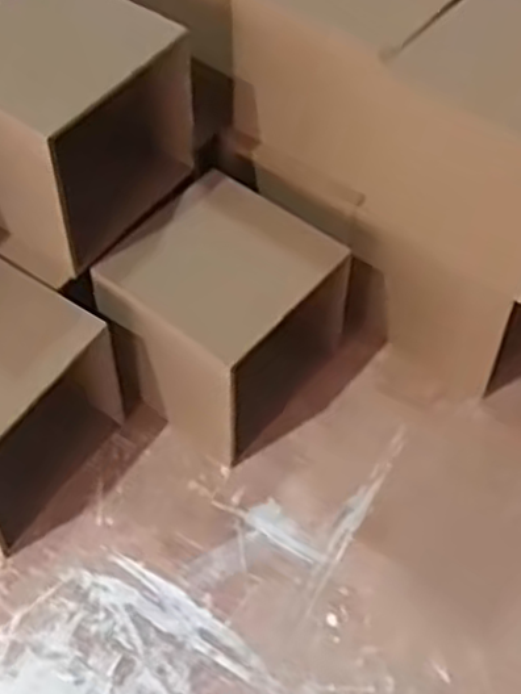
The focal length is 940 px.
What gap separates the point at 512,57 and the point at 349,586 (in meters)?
0.307

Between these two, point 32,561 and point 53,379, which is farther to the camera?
point 32,561

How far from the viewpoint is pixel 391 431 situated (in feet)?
2.000

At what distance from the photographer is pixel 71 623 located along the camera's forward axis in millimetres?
535

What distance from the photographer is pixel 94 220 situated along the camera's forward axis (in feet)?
1.702

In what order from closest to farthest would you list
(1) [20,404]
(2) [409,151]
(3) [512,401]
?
(1) [20,404]
(2) [409,151]
(3) [512,401]

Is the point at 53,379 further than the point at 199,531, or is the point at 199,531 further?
the point at 199,531

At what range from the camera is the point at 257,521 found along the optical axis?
1.880ft

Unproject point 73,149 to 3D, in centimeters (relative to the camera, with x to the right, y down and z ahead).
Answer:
(-9.6, -10.1, 46.8)

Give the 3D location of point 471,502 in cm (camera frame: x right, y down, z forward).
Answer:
(12.4, 9.1, 58.4)

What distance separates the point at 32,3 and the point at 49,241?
13.9cm

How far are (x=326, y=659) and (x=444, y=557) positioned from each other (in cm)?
9.1

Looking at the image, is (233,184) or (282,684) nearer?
(282,684)

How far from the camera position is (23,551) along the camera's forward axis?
56.0 cm

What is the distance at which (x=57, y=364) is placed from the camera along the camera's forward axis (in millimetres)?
496

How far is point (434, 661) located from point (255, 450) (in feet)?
0.508

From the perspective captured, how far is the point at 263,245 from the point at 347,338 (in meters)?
0.090

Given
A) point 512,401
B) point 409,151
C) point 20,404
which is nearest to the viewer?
point 20,404

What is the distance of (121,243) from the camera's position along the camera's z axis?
0.552 metres

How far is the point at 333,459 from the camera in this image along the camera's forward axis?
0.599 m

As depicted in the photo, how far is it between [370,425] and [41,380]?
223 mm

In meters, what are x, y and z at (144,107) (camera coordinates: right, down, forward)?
(-0.063, -0.131, 0.500)

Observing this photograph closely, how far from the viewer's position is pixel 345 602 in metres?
0.551
